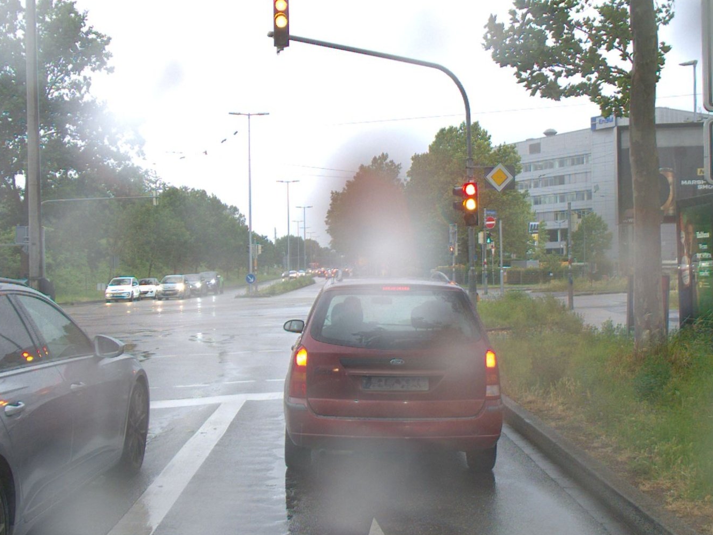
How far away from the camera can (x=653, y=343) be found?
34.1 ft

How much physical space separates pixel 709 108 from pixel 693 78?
0.26m

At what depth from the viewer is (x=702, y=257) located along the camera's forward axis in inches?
274

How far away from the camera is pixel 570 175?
7216mm

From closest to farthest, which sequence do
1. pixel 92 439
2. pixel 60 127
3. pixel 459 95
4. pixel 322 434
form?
pixel 92 439, pixel 322 434, pixel 459 95, pixel 60 127

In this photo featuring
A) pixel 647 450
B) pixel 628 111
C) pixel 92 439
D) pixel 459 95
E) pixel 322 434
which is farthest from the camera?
pixel 459 95

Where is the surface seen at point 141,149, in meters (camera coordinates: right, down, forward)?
(-16.14, -8.42, 65.13)

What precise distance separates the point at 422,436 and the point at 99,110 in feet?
204

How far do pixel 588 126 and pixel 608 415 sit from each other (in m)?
2.62

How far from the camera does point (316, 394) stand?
6125 millimetres

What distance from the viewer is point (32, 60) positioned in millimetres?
14912

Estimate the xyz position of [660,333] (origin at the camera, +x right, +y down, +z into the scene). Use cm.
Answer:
(368, 76, 1044)

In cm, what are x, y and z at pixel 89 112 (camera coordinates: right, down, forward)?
(-1925, -1068, 6255)

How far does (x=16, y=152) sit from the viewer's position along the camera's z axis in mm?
58674

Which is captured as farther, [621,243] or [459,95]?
[459,95]

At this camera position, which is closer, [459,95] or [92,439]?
[92,439]

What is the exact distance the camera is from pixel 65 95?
64656 millimetres

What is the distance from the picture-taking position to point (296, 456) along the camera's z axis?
6025 mm

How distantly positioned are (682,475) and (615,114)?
283 cm

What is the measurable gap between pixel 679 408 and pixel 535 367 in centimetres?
255

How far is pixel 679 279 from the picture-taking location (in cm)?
701

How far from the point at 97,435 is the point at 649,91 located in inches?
195
